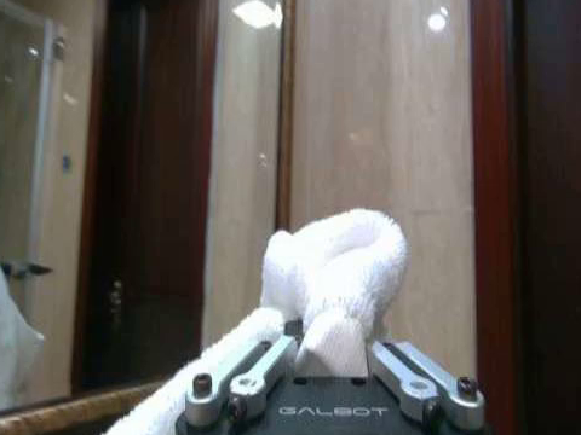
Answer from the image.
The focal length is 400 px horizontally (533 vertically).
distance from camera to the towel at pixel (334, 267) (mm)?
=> 200
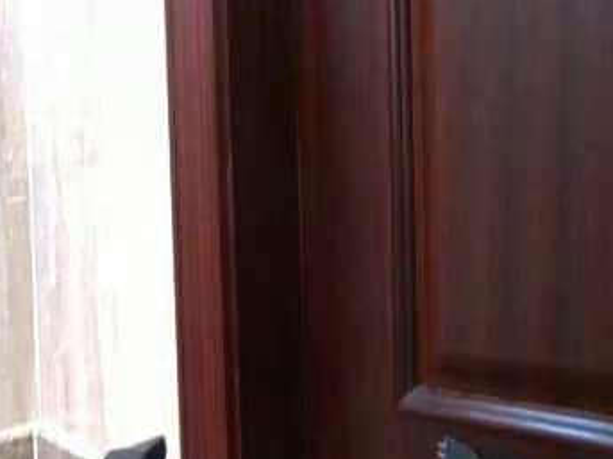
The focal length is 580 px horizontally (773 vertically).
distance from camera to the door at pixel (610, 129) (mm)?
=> 444
